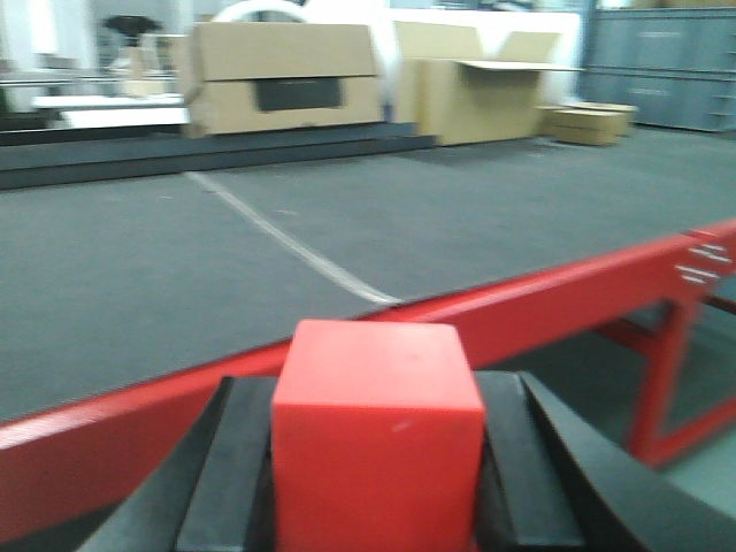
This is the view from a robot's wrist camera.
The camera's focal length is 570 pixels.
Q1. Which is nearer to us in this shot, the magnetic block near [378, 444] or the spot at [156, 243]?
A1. Should be the magnetic block near [378, 444].

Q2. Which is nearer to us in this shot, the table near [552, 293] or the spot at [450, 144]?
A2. Should be the table near [552, 293].

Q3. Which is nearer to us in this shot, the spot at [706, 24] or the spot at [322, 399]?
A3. Should be the spot at [322, 399].

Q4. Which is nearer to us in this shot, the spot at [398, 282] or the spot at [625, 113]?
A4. Should be the spot at [398, 282].

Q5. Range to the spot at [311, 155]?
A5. Estimated at 1813 millimeters.

